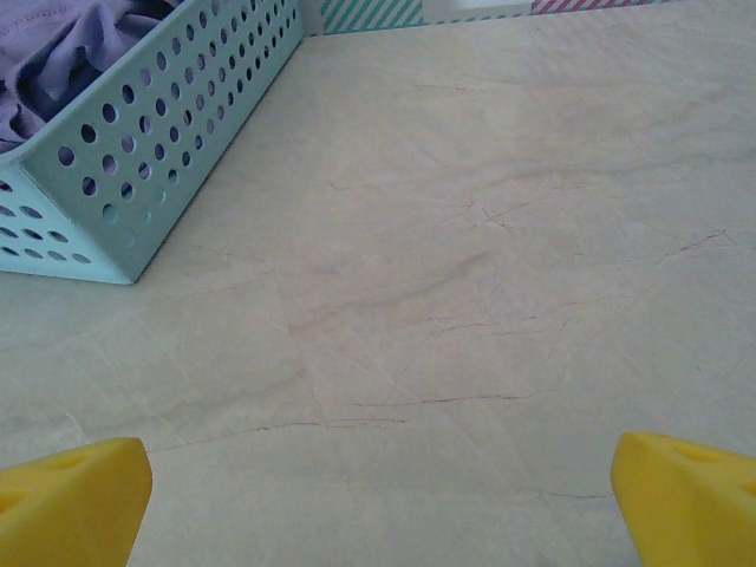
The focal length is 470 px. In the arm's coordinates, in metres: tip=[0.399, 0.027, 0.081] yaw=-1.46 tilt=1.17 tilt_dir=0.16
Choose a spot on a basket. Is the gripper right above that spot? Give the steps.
Basket: at (96, 189)
Spot straight below the gripper: (406, 538)
Offset right in the image ≈ -0.122 m
Offset up in the image ≈ 0.125 m
Image right, in the arm's axes = (cos(yaw), sin(yaw)) = (cos(-1.46), sin(-1.46)) = (0.111, -0.994)
Image up, in the arm's axes = (-sin(yaw), cos(yaw)) = (0.994, 0.111)
Move = offset right × image right + offset up × image up = -0.122 × (0.111, -0.994) + 0.125 × (0.994, 0.111) = (0.111, 0.135) m
Target = tip + move = (0.399, 0.027) + (0.111, 0.135) = (0.510, 0.162) m
Distance to move = √(0.111² + 0.135²) = 0.175 m
Lined up (within 0.02 m)? 0.175 ≥ 0.02, so no
